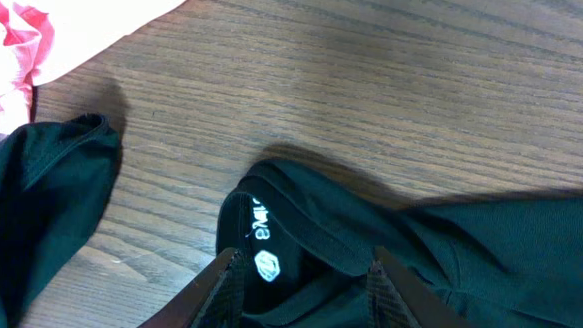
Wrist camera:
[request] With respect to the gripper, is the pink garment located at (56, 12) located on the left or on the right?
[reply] Left
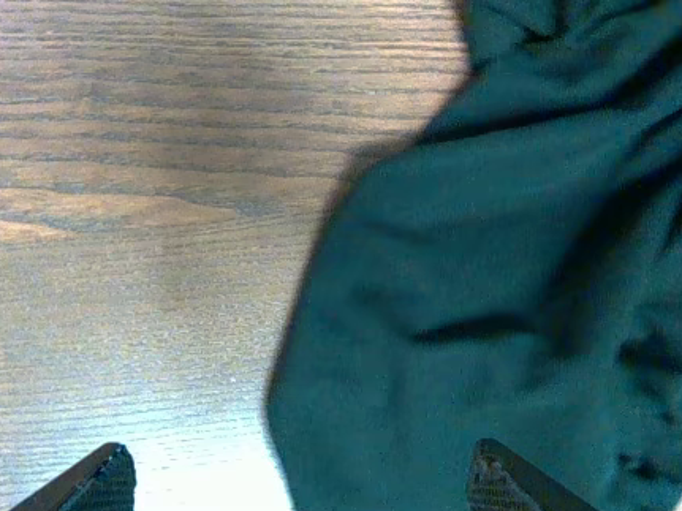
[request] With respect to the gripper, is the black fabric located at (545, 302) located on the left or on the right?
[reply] Right
